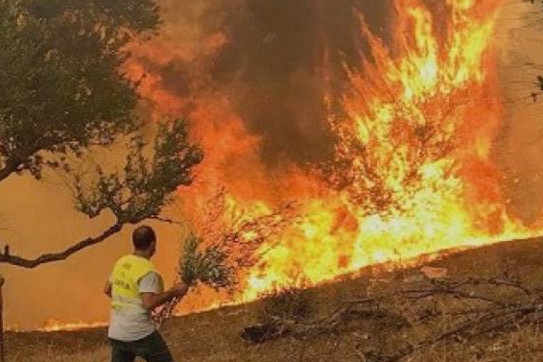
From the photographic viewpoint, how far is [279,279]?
26.3 metres

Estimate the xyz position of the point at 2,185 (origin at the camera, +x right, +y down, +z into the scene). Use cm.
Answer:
(-1186, 20, 3873)

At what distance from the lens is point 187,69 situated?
31.4 metres

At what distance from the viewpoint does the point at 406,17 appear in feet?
99.7

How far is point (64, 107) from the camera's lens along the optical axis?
21181 millimetres

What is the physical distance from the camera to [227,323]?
65.7 feet

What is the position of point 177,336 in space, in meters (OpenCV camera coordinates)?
(-2.05, 3.37, 19.20)

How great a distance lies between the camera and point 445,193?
29.0 m

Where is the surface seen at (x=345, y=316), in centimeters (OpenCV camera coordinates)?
(108, 198, 1309)

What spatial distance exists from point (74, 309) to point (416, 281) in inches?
811

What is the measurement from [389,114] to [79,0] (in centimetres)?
1104

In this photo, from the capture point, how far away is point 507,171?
3093 cm

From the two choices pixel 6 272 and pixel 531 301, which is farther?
pixel 6 272

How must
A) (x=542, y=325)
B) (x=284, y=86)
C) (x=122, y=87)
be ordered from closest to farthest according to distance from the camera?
1. (x=542, y=325)
2. (x=122, y=87)
3. (x=284, y=86)

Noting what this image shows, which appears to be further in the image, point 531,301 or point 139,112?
point 139,112

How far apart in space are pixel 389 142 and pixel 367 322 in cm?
1470

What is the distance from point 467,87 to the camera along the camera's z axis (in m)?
29.8

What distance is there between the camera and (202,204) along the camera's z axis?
93.0 ft

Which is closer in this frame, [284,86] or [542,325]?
[542,325]

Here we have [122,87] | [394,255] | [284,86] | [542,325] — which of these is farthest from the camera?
[284,86]

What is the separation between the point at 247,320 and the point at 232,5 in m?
17.3

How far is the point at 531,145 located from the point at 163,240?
1432 centimetres

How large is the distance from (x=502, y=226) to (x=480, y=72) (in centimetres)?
509
